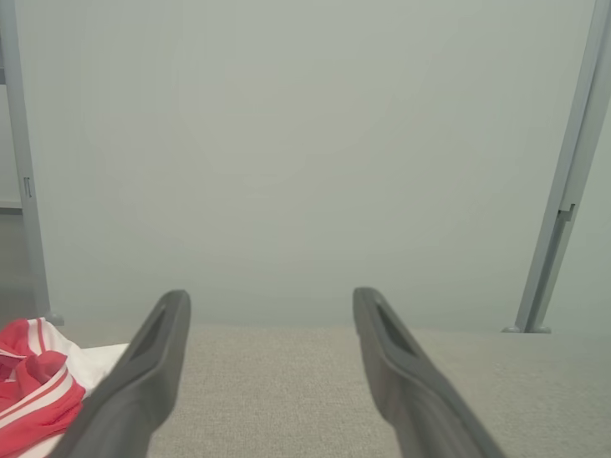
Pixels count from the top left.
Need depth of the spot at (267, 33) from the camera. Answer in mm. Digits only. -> 684
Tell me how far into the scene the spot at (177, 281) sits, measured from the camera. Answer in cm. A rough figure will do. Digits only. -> 76
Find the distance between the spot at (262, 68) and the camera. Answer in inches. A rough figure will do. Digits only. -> 27
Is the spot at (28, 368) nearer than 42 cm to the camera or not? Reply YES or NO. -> YES
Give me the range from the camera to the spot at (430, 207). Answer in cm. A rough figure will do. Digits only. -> 79
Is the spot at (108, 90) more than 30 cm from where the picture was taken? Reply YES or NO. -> YES
